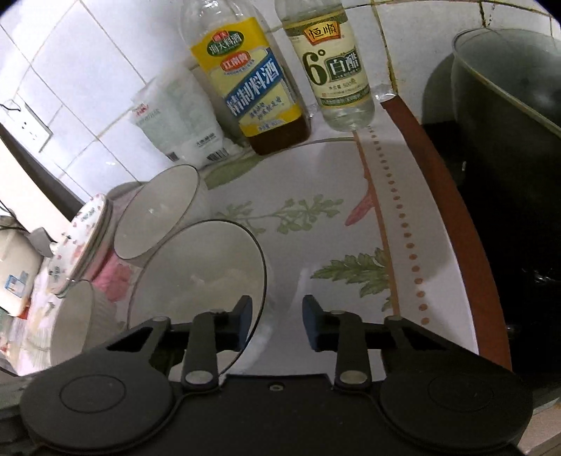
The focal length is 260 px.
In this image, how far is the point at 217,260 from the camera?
19.1 cm

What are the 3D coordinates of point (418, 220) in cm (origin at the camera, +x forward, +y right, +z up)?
(18.5, 11.2, 1.8)

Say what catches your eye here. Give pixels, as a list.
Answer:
- rice cooker [14,267]

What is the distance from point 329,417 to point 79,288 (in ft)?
1.028

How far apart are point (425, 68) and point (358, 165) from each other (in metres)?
0.184

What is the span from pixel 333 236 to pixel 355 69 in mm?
173

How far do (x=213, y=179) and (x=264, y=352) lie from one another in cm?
23.3

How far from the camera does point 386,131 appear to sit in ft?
0.819

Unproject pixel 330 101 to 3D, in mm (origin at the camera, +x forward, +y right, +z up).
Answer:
(248, 59, 153)

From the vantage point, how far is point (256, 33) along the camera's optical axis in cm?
19.1

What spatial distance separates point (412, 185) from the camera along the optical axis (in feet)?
0.667

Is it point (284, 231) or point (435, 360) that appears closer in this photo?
point (435, 360)

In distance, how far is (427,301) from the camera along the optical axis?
0.497 feet

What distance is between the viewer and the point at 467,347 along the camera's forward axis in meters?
0.123

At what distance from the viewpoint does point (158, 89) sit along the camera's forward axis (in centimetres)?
26.9

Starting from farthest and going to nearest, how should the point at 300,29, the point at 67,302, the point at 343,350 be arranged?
1. the point at 67,302
2. the point at 300,29
3. the point at 343,350

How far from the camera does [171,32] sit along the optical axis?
0.221 m

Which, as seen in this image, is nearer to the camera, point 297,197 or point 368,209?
point 368,209
